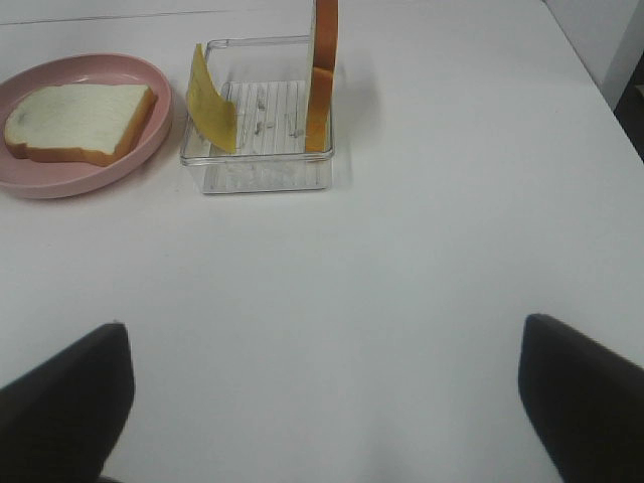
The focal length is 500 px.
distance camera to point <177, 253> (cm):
42.4
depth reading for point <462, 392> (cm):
33.4
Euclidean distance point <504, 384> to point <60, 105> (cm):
48.6
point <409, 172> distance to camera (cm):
46.8
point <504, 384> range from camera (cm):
33.6
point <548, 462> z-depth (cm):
30.5
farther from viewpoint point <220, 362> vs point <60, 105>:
point <60, 105>
